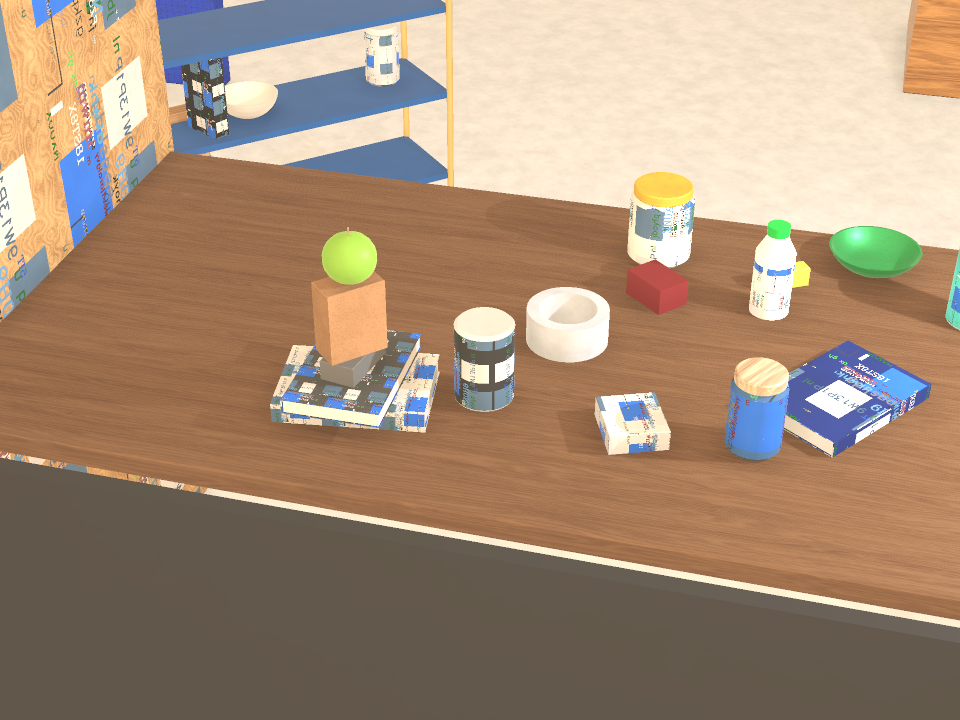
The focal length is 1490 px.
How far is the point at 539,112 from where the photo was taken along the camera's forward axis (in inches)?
163.82

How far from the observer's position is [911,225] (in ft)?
11.88

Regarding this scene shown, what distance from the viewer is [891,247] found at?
2.13 metres

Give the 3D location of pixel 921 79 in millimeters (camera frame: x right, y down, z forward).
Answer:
(1260, -800, 4239)

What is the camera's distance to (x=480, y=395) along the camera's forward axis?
179.5 cm

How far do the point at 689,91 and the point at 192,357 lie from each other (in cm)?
267.6

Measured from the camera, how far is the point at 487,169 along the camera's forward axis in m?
3.87

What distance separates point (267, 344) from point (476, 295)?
0.30 m

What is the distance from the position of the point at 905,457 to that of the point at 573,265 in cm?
57.5

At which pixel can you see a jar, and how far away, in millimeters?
(757, 409), 1686 millimeters

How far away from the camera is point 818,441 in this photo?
1750 millimetres

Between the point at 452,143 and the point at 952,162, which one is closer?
the point at 452,143

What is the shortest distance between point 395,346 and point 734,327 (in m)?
0.46

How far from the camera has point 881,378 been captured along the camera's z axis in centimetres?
183.7

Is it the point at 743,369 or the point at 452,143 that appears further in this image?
the point at 452,143

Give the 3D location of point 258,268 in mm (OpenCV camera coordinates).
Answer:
(-313, -129, 2099)

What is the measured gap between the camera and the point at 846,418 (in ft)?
5.80

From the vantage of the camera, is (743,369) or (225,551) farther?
(743,369)
